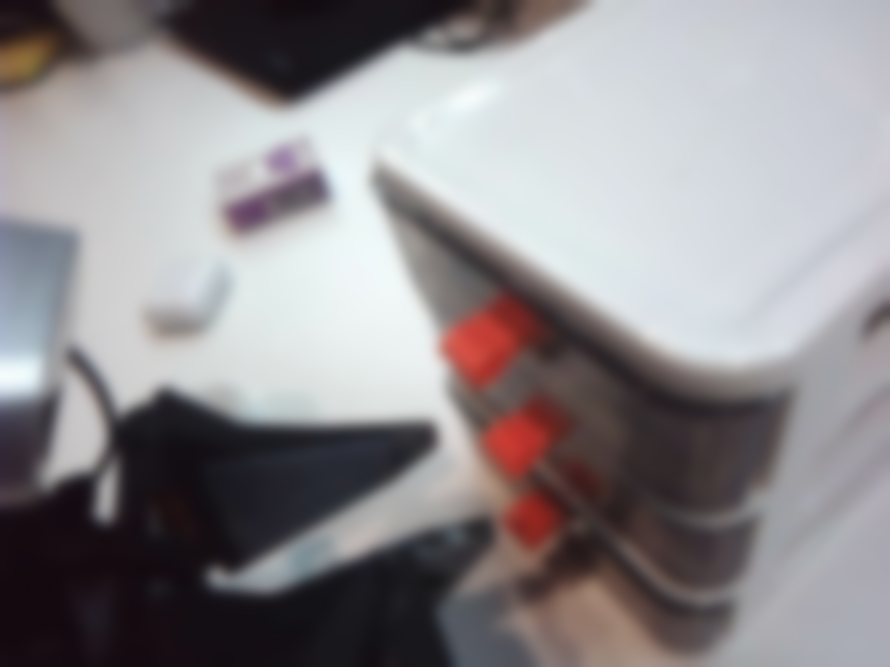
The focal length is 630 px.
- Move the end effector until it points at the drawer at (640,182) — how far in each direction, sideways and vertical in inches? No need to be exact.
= right by 2 / up by 1
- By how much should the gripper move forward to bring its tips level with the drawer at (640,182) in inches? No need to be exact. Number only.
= 3
